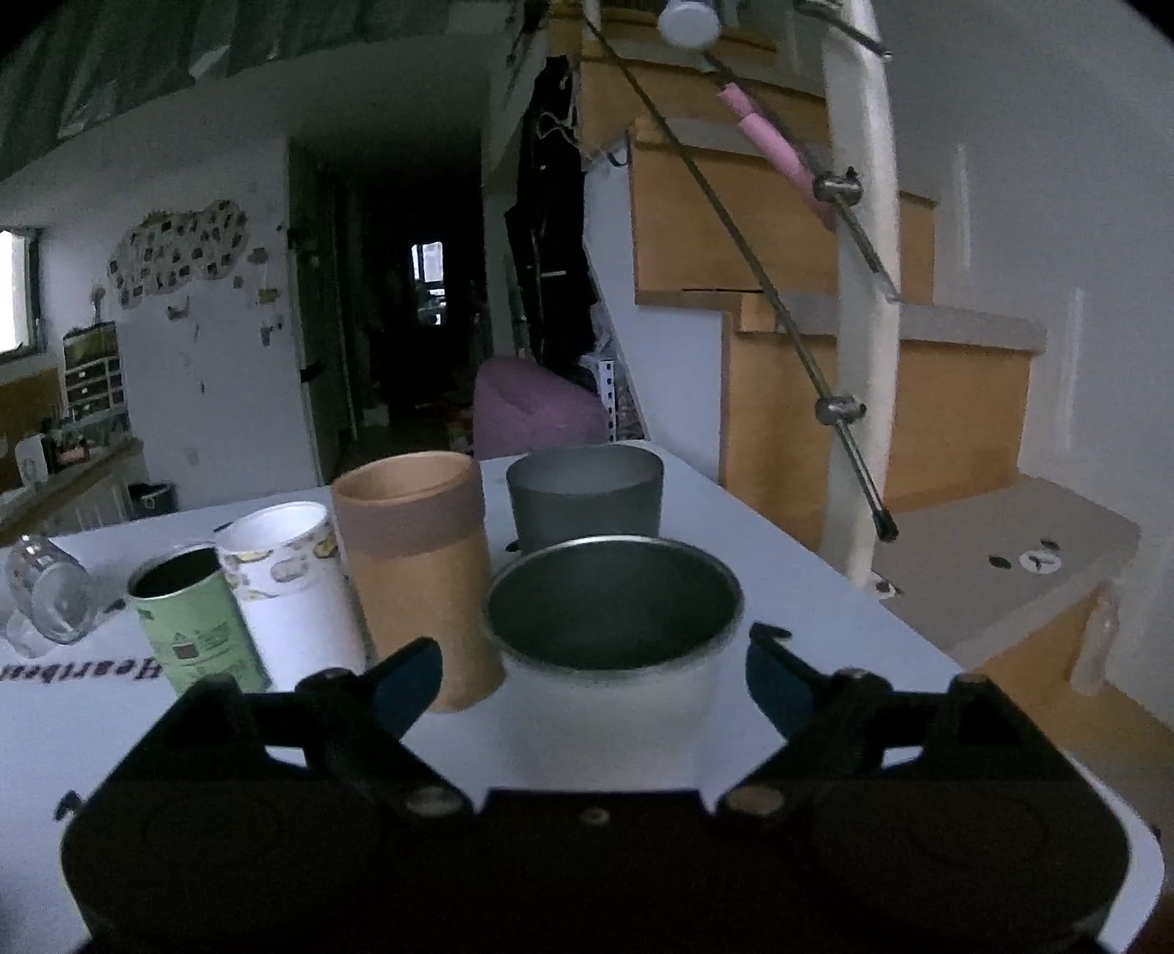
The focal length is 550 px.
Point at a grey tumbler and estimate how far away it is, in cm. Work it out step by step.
Position in the image: (584, 496)
Edges: (512, 505), (663, 485)
Apparent size = √((663 − 512)² + (505 − 485)²) = 152 px
Physical size ≈ 6.8 cm
Distance = focal length × physical size ÷ apparent size = 550 × 6.8 ÷ 152 = 24.6 cm
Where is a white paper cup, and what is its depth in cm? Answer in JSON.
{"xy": [294, 588], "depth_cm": 22.5}
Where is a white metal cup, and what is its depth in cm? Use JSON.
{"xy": [613, 639], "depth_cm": 21.5}
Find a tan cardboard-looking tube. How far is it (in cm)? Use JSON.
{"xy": [419, 573], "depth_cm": 22.8}
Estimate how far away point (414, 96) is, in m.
1.840
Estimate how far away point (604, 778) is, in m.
0.164
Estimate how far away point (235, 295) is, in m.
2.175
